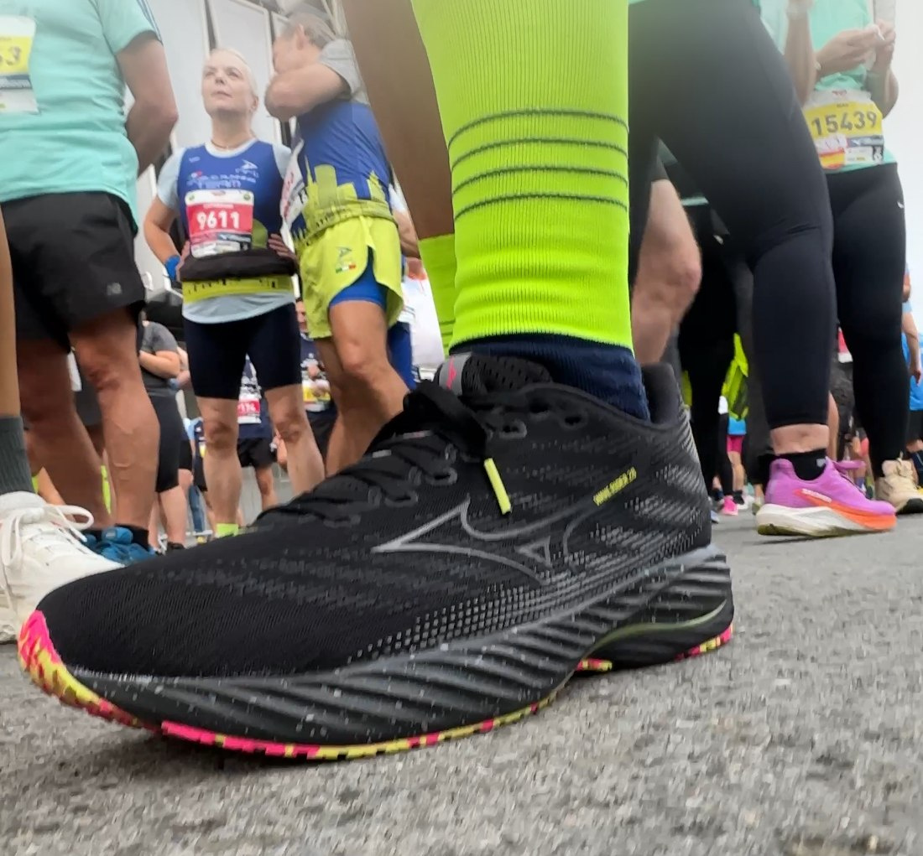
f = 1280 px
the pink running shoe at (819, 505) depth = 248.8 cm
